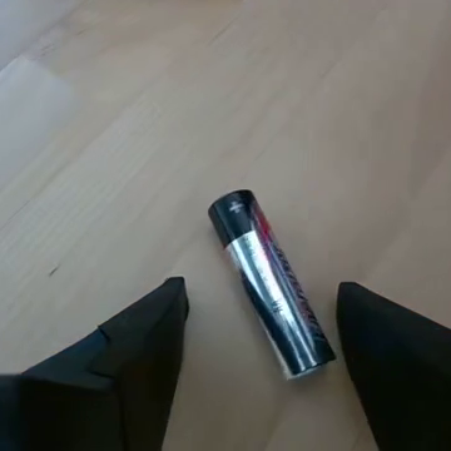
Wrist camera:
Prompt: Measure the width of the dark cap from the image. Use inches.
Response: 0.4

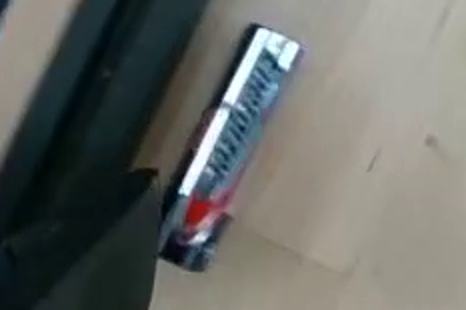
Prompt: Measure the width of the single silvery battery from the image. Use inches.
Response: 0.5

